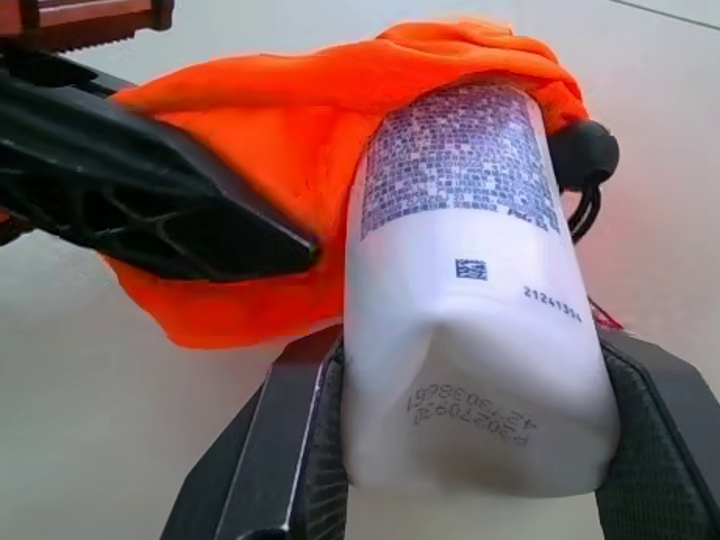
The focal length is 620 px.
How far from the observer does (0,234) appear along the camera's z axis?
0.147m

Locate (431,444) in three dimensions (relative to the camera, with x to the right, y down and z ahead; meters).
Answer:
(0.010, 0.023, 0.080)

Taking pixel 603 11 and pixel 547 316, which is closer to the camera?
pixel 547 316

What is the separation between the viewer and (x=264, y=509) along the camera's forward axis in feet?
0.195

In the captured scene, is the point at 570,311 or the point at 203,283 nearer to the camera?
the point at 570,311

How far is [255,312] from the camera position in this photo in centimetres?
13.0

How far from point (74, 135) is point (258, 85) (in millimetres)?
34

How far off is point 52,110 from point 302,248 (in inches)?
2.04

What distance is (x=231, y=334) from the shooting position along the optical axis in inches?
5.26

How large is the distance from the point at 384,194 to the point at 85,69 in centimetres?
7.8

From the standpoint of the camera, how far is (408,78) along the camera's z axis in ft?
0.407

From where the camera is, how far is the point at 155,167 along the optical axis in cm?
11.2

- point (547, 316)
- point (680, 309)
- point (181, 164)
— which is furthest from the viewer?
point (680, 309)

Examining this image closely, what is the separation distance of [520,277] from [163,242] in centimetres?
6.9

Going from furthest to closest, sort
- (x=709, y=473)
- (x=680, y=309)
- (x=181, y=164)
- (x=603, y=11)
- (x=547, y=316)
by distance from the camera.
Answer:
(x=603, y=11) > (x=680, y=309) > (x=181, y=164) > (x=547, y=316) > (x=709, y=473)

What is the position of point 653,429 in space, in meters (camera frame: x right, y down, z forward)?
(0.033, 0.018, 0.065)

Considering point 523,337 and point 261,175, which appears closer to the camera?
point 523,337

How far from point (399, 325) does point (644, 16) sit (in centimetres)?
27.4

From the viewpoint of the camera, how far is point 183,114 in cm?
11.9

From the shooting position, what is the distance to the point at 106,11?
0.514 ft

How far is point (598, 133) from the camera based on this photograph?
0.141m

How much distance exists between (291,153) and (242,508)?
0.246ft

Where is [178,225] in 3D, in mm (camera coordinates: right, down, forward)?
(-32, -8, 114)
